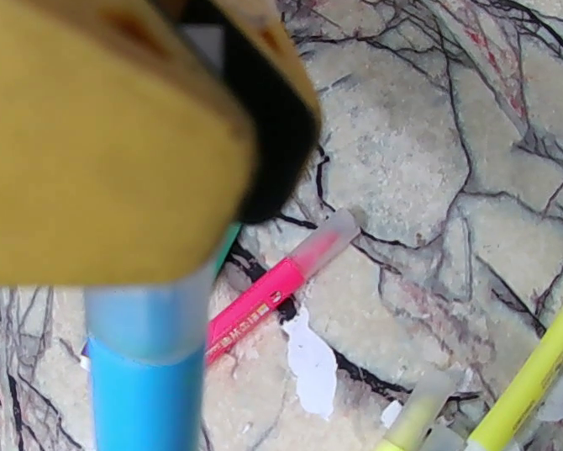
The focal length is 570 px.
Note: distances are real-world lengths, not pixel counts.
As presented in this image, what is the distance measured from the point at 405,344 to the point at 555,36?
202 mm

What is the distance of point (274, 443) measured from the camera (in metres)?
0.24

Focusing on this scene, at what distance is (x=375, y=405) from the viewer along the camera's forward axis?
9.28 inches

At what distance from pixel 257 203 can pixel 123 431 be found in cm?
3.0

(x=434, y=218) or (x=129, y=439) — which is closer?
(x=129, y=439)

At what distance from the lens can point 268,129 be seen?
59 mm

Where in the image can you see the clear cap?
(147, 311)

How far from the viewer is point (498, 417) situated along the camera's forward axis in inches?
8.19

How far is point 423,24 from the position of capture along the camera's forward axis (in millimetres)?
317

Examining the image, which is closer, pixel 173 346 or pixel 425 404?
pixel 173 346

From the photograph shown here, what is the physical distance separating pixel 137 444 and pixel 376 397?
192mm

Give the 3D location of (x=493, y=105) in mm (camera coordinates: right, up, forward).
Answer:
(118, 63, 282)

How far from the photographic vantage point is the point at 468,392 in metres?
0.23

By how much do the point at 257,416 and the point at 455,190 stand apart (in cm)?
14.2

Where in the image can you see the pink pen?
(255, 308)

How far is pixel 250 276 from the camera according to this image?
0.908 feet

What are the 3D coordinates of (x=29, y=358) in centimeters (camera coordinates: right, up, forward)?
(-13.8, -7.5, 28.7)

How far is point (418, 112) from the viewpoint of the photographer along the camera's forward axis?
0.961 ft

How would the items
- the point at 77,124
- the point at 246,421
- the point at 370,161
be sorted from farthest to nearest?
the point at 370,161
the point at 246,421
the point at 77,124
